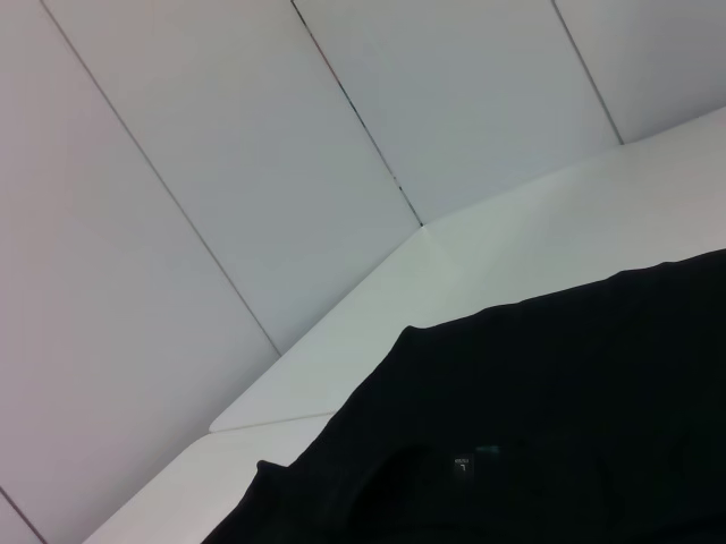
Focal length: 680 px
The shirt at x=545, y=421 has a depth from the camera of 466 mm.
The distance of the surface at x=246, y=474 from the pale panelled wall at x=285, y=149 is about 609 mm.
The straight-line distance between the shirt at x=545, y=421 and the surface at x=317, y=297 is 699 mm.
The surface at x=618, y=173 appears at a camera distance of 898 mm.
